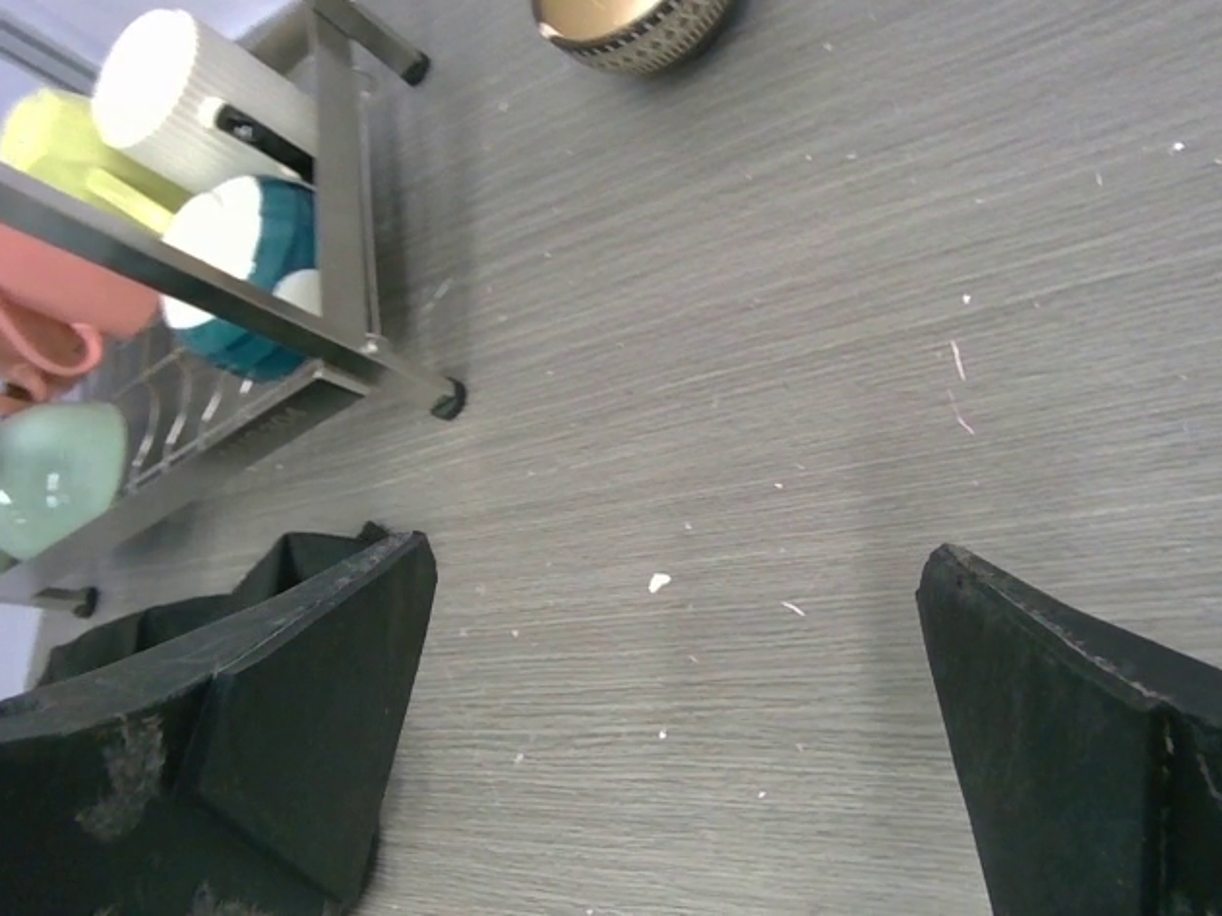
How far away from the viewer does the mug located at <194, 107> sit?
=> About 0.438 meters from the camera.
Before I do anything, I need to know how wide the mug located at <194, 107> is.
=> Probably around 0.082 meters.
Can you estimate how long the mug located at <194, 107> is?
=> close to 0.127 meters
